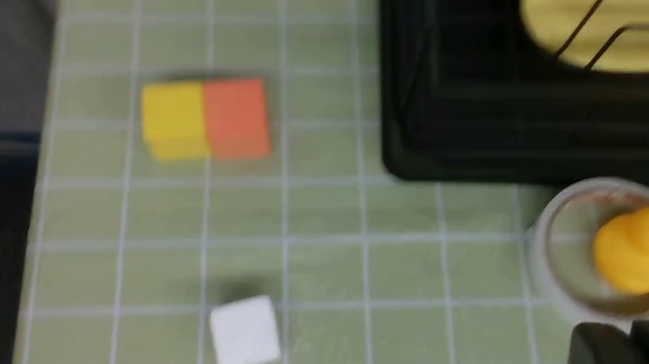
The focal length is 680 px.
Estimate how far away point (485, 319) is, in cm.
41.3
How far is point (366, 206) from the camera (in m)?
0.435
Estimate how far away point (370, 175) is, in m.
0.443
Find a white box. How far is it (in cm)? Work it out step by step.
Pixel: (244, 332)
Edges: (212, 340), (275, 327)
Span in the image = √((275 − 212)² + (340 − 327)²) = 64 px
Real span ≈ 3.5 cm
Distance = focal length × real span ÷ span in the image = 680 × 3.5 ÷ 64 = 37.2 cm
